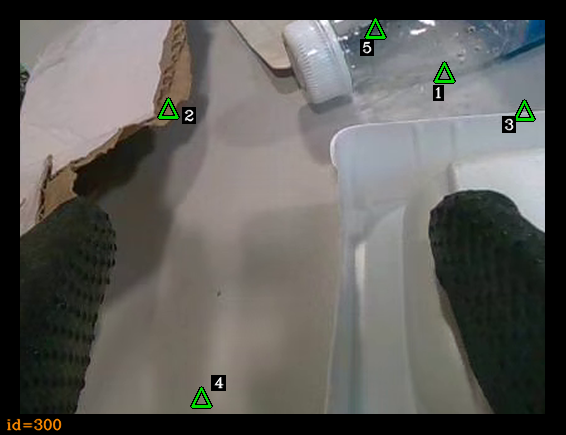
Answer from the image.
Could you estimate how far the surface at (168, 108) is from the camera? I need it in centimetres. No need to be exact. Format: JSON {"result_cm": 19}
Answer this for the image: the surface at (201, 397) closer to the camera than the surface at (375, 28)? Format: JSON {"result": true}
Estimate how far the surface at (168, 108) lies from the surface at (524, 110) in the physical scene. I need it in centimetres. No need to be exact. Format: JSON {"result_cm": 12}
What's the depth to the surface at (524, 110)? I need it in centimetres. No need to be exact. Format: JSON {"result_cm": 17}
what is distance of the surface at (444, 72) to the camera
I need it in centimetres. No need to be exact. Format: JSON {"result_cm": 18}
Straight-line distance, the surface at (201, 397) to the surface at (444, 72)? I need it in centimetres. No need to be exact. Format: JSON {"result_cm": 13}
